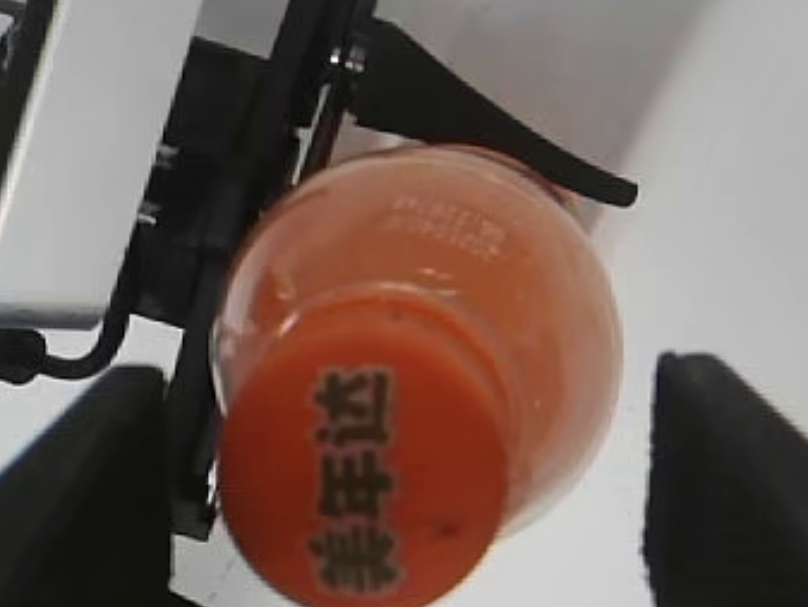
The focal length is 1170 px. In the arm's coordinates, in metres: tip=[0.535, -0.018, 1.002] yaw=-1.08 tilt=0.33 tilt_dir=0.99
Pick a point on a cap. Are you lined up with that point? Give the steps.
Cap: pixel (363, 488)
Where the gripper would land: (411, 450)
Offset right in the image ~ -0.004 m
Offset up in the image ~ 0.000 m
Image right, in the arm's axes = (cos(yaw), sin(yaw)) = (cos(-1.08), sin(-1.08)) = (0.471, -0.882)
Image up, in the arm's axes = (-sin(yaw), cos(yaw)) = (0.882, 0.471)
Move = offset right * image right + offset up * image up = -0.004 * (0.471, -0.882) + 0.000 * (0.882, 0.471) = (-0.002, 0.004) m
New position = tip + move = (0.535, -0.018) + (-0.002, 0.004) = (0.533, -0.014) m
Distance to move = sqrt((-0.002)**2 + 0.004**2) = 0.004 m
Lined up (within 0.02 m)? 0.004 < 0.02, so yes
